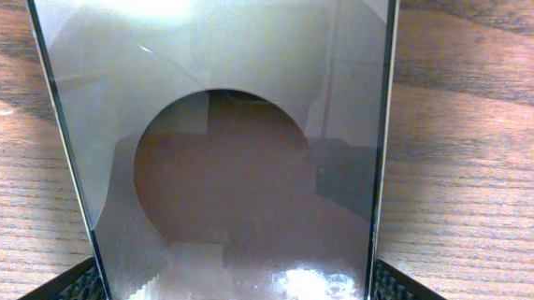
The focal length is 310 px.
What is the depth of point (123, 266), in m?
0.090
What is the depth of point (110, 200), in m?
0.085
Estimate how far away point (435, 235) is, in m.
0.092
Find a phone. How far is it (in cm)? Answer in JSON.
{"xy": [221, 96], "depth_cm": 7.6}
